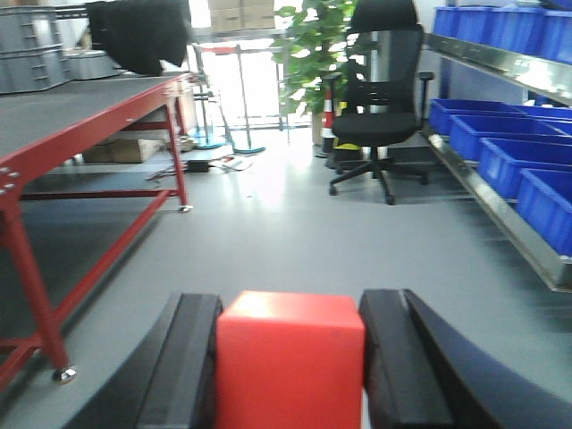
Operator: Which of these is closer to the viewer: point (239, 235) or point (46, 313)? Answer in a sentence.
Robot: Of point (239, 235) and point (46, 313), the one in front from the camera's view is point (46, 313).
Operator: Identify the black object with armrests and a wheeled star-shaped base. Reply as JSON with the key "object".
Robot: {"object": "office chair"}
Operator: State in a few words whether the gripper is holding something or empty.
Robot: Holding a red object
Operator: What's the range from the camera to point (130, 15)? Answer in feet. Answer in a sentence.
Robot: The estimated depth of point (130, 15) from the camera is 8.4 feet.
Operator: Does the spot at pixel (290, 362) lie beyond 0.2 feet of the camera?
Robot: yes
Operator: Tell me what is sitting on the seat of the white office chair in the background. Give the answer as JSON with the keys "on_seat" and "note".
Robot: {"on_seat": null, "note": "There is no white office chair in view; the office chair in the background is black, and its seat looks empty."}
